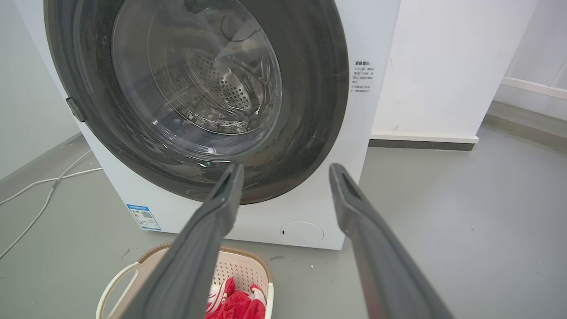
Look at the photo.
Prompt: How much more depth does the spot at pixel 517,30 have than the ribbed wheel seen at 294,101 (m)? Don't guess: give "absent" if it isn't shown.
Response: absent

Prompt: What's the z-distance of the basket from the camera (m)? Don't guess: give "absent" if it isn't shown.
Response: Close to 0.510m.

